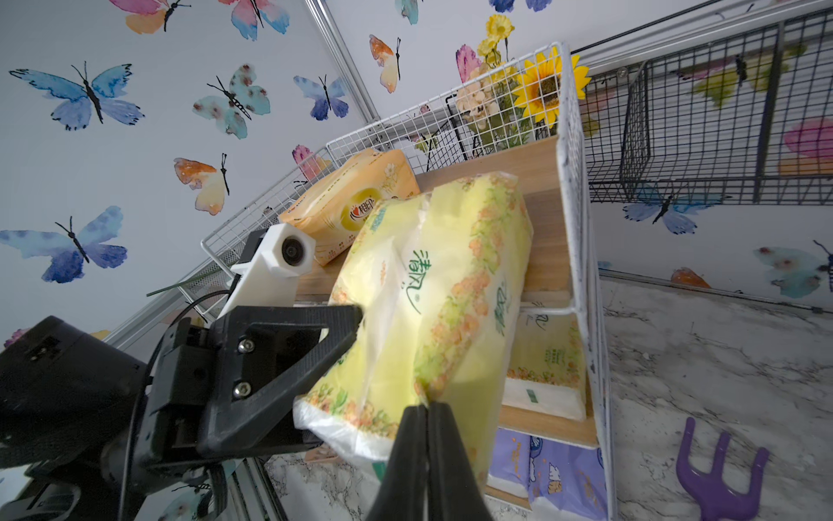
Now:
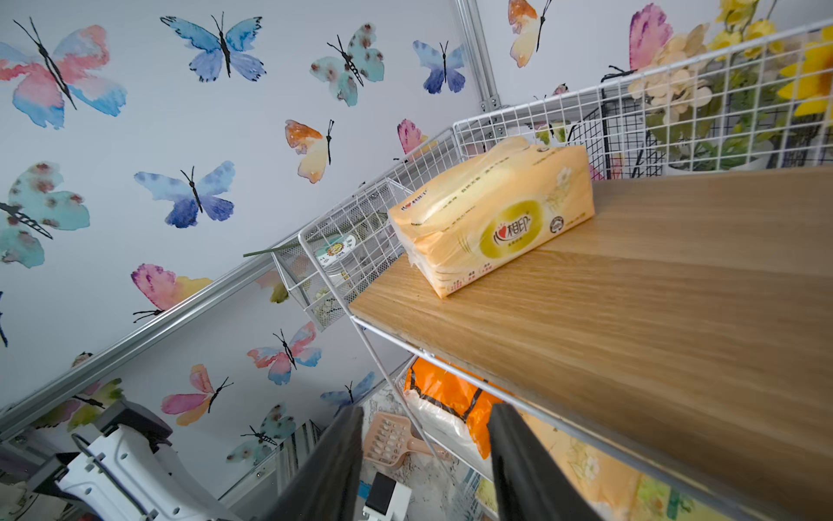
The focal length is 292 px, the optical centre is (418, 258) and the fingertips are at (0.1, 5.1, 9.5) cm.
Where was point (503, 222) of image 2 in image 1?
[354, 205]
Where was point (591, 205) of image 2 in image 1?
[416, 186]
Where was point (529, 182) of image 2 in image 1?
[367, 176]
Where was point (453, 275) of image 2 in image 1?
[326, 246]
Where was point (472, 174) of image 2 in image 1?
[335, 178]
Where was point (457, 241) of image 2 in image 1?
[323, 221]
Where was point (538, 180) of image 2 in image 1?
[373, 174]
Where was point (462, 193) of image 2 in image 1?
[328, 192]
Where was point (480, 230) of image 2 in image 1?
[338, 212]
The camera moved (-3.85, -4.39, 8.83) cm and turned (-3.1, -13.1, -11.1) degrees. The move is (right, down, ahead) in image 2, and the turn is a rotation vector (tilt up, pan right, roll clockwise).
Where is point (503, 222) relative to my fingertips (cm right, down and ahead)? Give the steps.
In image 1: (354, 205)
Lens distortion: small
Corrected for the turn = (354, 205) rotated by (3.1, 13.1, 11.1) degrees = (434, 185)
Parallax in x = 434 - 503 = -69 px
Pixels from centre = 434 - 418 = 16 px
Depth = (focal length * move right - pixels from centre * move ahead) / parallax = (292 * (-3.85) - 16 * 8.83) / (-69) = (-1124.2 - 141.28) / (-69) = -1265.48 / (-69) = 18.3 cm
Right of the camera ≈ 5.3 cm
Down from the camera ≈ -2.1 cm
Offset = (right, down, depth) - fingertips = (5.3, -2.1, 18.3) - (0.1, 5.1, 9.5) = (5.2, -7.2, 8.8) cm
Between the fingers? no
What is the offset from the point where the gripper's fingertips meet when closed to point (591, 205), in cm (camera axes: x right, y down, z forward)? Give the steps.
In image 1: (416, 186)
Lens distortion: small
Corrected for the turn = (416, 186) rotated by (3.1, 13.1, 11.1) degrees = (500, 174)
Parallax in x = 500 - 591 = -91 px
Pixels from centre = 500 - 418 = 82 px
Depth = (focal length * move right - pixels from centre * move ahead) / parallax = (292 * (-3.85) - 82 * 8.83) / (-91) = (-1124.2 - 724.06) / (-91) = -1848.26 / (-91) = 20.3 cm
Right of the camera ≈ 12.1 cm
Down from the camera ≈ -3.4 cm
Offset = (right, down, depth) - fingertips = (12.1, -3.4, 20.3) - (0.1, 5.1, 9.5) = (12.0, -8.5, 10.8) cm
Between the fingers? no
